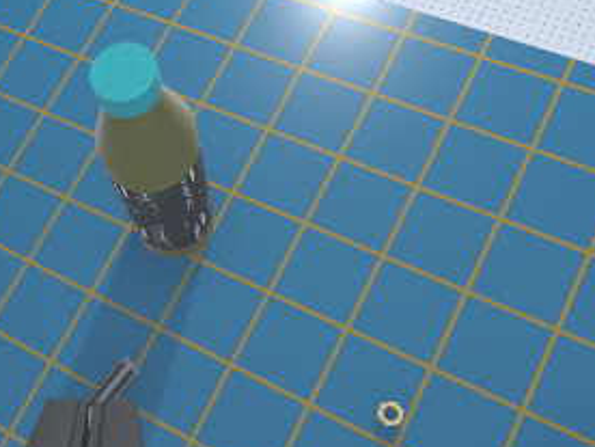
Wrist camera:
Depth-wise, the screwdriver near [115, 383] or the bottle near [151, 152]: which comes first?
the bottle
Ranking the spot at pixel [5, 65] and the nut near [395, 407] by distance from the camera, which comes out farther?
the spot at pixel [5, 65]
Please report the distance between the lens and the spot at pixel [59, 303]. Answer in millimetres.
407 millimeters
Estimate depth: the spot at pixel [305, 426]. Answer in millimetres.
386 millimeters
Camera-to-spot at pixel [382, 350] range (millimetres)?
405 millimeters
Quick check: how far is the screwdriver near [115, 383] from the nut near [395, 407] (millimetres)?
164 millimeters
